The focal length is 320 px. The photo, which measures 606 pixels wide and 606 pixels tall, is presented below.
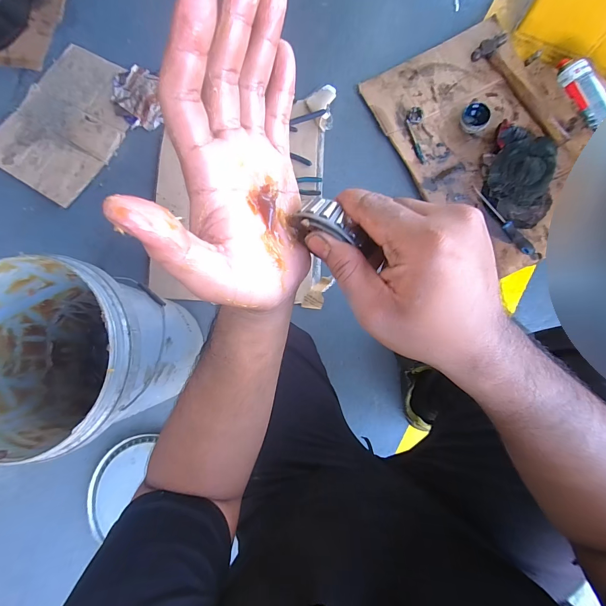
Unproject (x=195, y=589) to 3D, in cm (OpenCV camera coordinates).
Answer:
(-7.2, 19.3, 21.2)

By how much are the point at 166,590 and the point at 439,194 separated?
0.891 meters

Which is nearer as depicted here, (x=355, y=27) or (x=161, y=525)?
(x=161, y=525)

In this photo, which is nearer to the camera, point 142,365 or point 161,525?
point 161,525

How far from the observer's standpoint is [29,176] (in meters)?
0.949

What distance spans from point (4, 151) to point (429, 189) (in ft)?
4.088

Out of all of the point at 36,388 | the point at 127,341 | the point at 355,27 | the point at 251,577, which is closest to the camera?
the point at 251,577

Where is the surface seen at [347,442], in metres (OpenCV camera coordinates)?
(0.068, 0.212, 0.480)

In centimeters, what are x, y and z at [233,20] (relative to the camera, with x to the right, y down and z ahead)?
(-3.4, -13.9, 15.5)

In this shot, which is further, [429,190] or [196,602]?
[429,190]

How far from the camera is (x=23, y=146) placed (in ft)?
3.141

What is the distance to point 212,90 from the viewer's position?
0.552ft

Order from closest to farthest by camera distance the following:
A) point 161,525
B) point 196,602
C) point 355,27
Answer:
1. point 196,602
2. point 161,525
3. point 355,27

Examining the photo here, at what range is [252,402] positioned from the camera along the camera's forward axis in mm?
252

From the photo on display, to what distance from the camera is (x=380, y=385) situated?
0.797 meters

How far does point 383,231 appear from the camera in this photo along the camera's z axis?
0.167 m

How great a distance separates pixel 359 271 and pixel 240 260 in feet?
0.224

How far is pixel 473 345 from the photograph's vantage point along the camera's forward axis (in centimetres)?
17.7

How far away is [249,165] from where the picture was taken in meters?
0.184

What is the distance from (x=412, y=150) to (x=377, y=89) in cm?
21.5

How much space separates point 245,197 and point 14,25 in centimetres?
151.6

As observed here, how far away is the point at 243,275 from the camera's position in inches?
6.69

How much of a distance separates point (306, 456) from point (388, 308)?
37.2 cm
